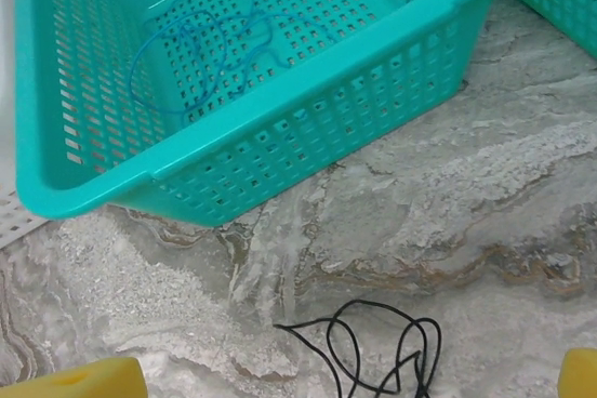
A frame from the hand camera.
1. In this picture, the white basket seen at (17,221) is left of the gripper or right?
left
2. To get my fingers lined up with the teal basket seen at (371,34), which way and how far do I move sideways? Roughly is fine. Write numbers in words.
right by one centimetre
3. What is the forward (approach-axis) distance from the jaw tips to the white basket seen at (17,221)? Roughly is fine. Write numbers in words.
twenty centimetres
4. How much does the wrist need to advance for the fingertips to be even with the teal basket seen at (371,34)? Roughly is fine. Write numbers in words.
eleven centimetres
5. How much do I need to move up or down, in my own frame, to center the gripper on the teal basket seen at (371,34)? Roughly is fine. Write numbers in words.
up by six centimetres
